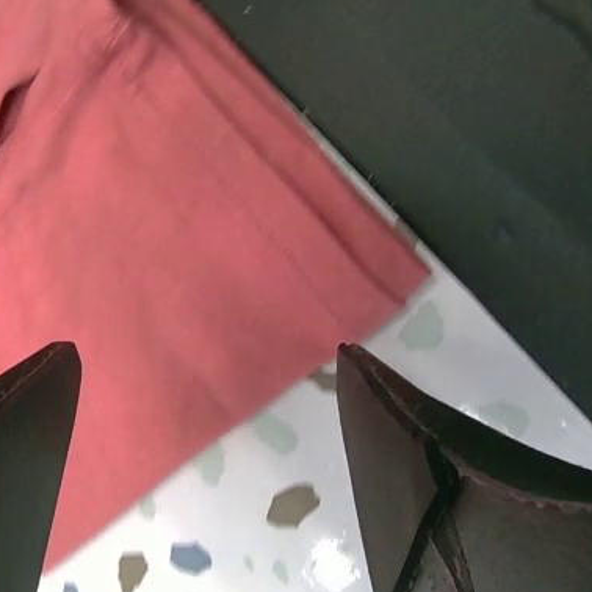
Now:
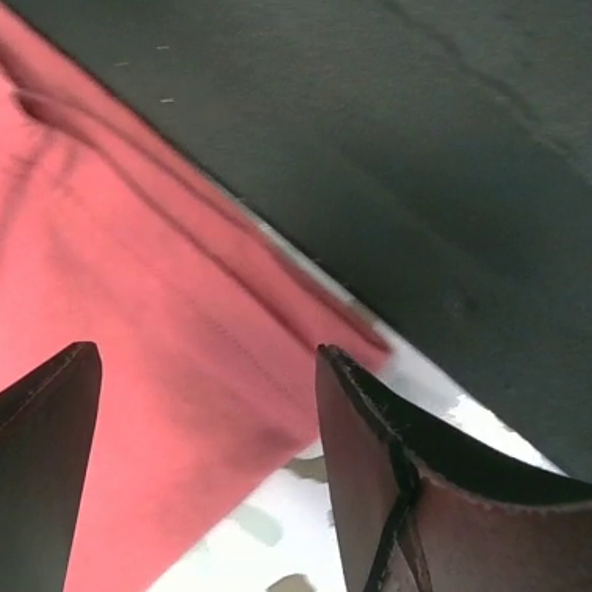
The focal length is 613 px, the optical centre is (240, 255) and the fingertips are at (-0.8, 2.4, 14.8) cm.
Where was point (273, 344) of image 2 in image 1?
[318, 252]
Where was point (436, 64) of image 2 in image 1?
out of view
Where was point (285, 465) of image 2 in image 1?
[310, 376]
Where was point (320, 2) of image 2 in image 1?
out of view
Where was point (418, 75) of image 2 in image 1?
[492, 7]
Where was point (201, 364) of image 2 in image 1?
[244, 265]
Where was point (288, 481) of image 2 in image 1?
[310, 392]
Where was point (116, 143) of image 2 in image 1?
[194, 46]
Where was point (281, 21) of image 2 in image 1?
out of view
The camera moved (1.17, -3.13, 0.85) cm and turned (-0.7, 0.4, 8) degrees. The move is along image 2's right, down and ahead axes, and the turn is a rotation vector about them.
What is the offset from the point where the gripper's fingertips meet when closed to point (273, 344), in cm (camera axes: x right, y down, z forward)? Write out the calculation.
Match in image 1: (318, 252)
Lens distortion: small
With the camera's turn undone = (318, 252) rotated by (0.7, -0.4, -8) degrees = (312, 234)
Shift in y = 234 − 344 = -110 px
Pixels from centre = 234 − 255 = -21 px
Depth = (focal length × move down − pixels from centre × move ahead) / shift = (613 × (-3.13) − (-21) × 0.85) / (-110) = (-1918.69 − (-17.85)) / (-110) = -1900.84 / (-110) = 17.3 cm
Right of the camera = (x − centre x) × depth / focal length = (273 − 240) × 17.3 / 613 = 0.9 cm
Down from the camera = (y − centre y) × depth / focal length = (344 − 255) × 17.3 / 613 = 2.5 cm
Offset = (right, down, depth) − fingertips = (0.9, 2.5, 17.3) − (-0.8, 2.4, 14.8) = (1.7, 0.1, 2.5) cm
Between the fingers? no
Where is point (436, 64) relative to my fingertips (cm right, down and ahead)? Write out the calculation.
Match in image 1: out of view, so can't triangulate
Depth ≈ 14.9 cm
Right of the camera = (x − centre x) × depth / focal length = (436 − 240) × 14.9 / 613 = 4.8 cm
Down from the camera = (y − centre y) × depth / focal length = (64 − 255) × 14.9 / 613 = -4.6 cm
Offset = (right, down, depth) − fingertips = (4.8, -4.6, 14.9) − (-0.8, 2.4, 14.8) = (5.6, -7.0, 0.1) cm
Between the fingers? no
